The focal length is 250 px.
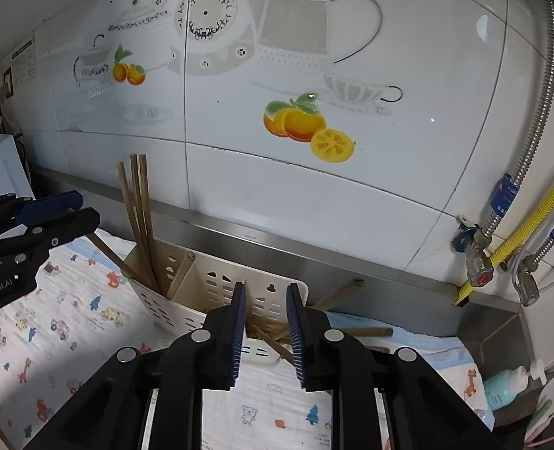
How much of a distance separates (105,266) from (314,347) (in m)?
0.443

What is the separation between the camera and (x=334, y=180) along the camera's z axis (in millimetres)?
268

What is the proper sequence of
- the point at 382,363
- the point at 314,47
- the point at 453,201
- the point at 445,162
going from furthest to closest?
the point at 453,201 → the point at 445,162 → the point at 314,47 → the point at 382,363

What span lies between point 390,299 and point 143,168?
0.368 meters

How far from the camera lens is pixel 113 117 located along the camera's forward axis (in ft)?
0.913

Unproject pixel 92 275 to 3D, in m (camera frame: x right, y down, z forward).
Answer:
(-0.336, 0.091, 0.348)

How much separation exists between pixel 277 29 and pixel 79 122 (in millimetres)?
364

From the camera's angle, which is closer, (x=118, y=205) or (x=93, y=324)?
(x=93, y=324)

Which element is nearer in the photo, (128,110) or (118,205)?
(128,110)

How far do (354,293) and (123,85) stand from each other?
440mm

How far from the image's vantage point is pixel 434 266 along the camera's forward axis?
30.0 cm

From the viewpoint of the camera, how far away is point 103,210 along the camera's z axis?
37.5 centimetres

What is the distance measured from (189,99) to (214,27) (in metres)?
0.092

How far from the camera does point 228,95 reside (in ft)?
0.768

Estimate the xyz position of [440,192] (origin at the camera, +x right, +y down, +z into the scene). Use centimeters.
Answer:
(18.9, -3.9, 23.6)

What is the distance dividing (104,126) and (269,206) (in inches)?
11.48

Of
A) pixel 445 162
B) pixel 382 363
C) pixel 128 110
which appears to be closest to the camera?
pixel 382 363

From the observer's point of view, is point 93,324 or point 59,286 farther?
point 59,286

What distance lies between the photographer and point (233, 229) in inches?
13.23

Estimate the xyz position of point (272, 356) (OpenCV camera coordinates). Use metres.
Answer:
(-0.004, 0.159, 0.266)

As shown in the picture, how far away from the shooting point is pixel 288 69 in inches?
8.01

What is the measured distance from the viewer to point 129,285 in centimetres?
35.3

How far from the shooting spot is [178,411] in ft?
0.147
